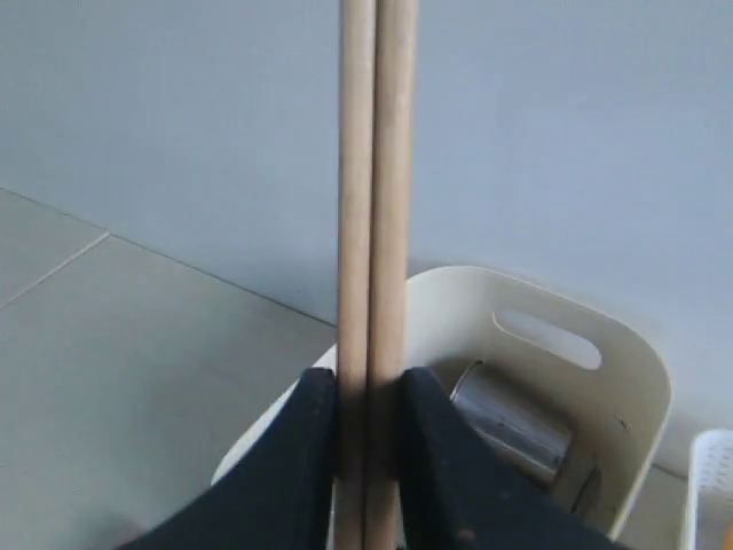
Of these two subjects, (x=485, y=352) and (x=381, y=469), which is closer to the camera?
(x=381, y=469)

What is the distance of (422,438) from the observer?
0.290 ft

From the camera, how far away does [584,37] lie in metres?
0.260

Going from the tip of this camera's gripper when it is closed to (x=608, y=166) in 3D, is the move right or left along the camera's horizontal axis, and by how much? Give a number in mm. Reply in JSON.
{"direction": "right", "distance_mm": 125}

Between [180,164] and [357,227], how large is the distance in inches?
18.68

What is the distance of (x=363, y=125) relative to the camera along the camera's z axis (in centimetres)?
9.6

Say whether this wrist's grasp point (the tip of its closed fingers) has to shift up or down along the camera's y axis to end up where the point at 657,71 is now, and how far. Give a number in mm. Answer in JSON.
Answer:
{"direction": "up", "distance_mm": 114}

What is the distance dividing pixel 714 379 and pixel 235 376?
0.388m

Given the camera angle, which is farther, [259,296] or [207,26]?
[259,296]

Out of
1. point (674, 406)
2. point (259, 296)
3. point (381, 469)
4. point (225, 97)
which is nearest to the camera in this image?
point (381, 469)

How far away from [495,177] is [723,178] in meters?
0.117

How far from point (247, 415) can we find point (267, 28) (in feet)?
1.055

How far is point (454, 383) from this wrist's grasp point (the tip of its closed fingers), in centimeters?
35.0

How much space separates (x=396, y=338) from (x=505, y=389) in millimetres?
348

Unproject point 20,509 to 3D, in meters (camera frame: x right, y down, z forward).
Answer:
(-0.283, 0.211, 0.468)

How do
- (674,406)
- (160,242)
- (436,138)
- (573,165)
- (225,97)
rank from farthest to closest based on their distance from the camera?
(160,242), (225,97), (674,406), (436,138), (573,165)

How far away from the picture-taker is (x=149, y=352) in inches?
22.74

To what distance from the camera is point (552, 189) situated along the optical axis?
0.325 metres

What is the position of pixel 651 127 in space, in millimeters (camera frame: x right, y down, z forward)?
(136, -59, 269)

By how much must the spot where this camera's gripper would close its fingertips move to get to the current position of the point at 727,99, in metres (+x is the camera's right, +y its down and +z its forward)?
(0.153, -0.099, 0.122)

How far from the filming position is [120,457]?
49.1cm

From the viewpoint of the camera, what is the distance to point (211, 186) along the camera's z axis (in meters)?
0.533

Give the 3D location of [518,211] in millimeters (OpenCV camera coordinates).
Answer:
(96, -26, 350)

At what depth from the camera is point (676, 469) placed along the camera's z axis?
410 mm

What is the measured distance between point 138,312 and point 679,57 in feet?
1.835

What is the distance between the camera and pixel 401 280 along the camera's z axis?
0.103 metres
